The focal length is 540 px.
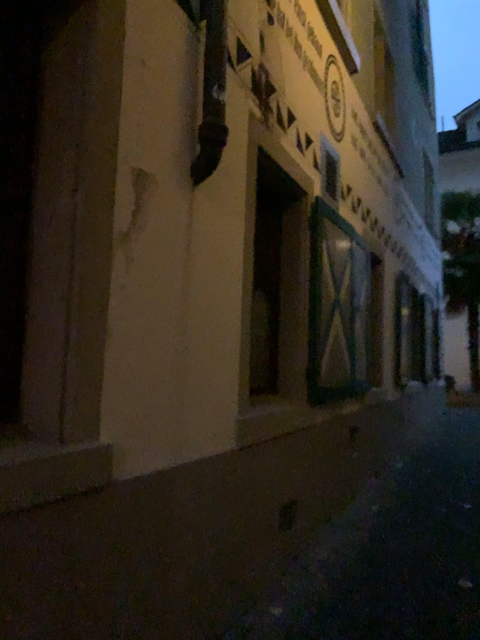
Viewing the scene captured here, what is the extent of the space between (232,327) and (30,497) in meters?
1.43

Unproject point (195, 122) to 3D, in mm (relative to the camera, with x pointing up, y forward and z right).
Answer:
(819, 2311, -189)

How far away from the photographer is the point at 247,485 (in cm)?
286

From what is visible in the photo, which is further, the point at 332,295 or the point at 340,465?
the point at 340,465

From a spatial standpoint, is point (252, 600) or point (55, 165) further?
point (252, 600)

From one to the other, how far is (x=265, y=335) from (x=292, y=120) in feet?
5.00

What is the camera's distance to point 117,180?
1919mm

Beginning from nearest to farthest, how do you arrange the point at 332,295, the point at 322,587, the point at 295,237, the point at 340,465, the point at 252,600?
the point at 252,600
the point at 322,587
the point at 295,237
the point at 332,295
the point at 340,465

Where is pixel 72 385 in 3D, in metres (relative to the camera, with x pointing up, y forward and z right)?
(-0.23, 1.74, -0.54)

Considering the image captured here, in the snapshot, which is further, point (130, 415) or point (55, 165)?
point (130, 415)

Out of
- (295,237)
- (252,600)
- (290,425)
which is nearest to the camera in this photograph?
(252,600)

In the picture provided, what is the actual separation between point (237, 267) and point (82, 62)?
4.14 feet

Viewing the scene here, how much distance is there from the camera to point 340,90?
15.9 ft

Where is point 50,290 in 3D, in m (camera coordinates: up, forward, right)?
(0.07, 1.73, -0.61)

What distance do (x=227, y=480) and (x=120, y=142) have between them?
1.65m

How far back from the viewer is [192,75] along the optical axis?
2305 millimetres

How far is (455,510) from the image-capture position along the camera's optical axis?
462 cm

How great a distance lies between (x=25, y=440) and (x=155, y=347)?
621 millimetres

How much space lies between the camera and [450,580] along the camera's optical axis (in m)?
3.25

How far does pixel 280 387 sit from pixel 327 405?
1.92 feet

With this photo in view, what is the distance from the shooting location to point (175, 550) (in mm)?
2189

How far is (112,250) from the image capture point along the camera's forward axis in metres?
1.89

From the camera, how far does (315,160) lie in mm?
4094
